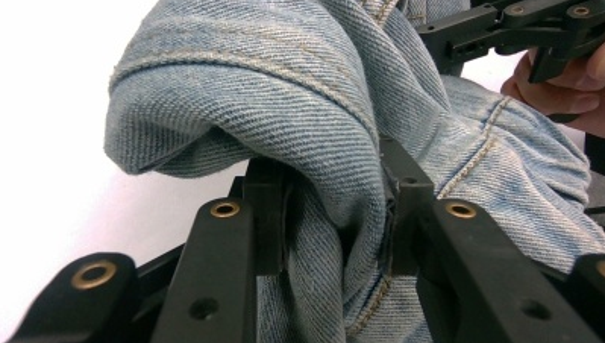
Between the surface at (x=363, y=313) and the surface at (x=601, y=29), the distance is 163 mm.
The camera sees the surface at (x=601, y=29) at a depth of 146 mm.
Seen from the camera, the surface at (x=532, y=12) lies at a depth of 140 mm.
The additional distance from the camera to the surface at (x=58, y=123), beyond the surface at (x=405, y=176), is 97 mm.
Looking through the camera, the surface at (x=363, y=313) is about 102 mm away.
In camera coordinates, the surface at (x=81, y=161) has a depth of 168 mm.
From where the picture was taken, the surface at (x=34, y=155) is about 165 mm away.
